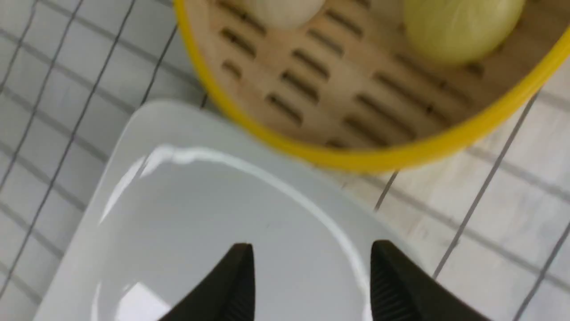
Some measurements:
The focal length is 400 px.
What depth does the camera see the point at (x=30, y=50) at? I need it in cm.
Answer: 38.5 cm.
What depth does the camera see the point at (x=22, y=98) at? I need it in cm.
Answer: 38.4 cm.
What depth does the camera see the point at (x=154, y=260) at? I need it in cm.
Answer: 30.7 cm.
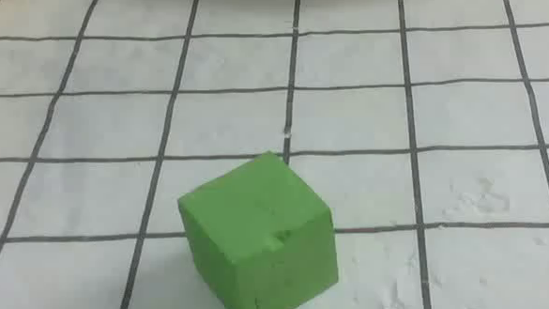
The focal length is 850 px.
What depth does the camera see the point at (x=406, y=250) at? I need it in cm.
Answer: 28.5 cm.
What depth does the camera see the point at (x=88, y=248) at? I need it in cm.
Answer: 30.1 cm.
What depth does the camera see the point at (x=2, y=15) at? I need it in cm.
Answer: 41.7 cm.
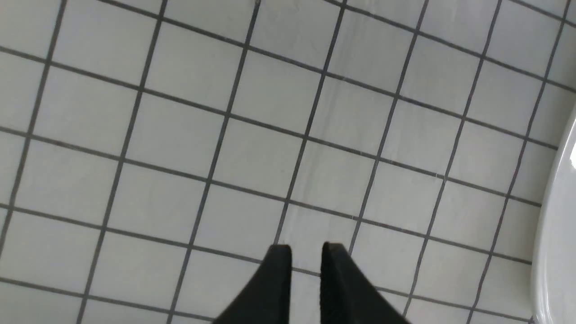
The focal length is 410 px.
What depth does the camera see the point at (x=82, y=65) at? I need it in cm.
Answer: 22.2 cm.
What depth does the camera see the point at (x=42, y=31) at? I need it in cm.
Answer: 21.7 cm.
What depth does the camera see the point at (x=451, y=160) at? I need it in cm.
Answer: 26.8 cm.
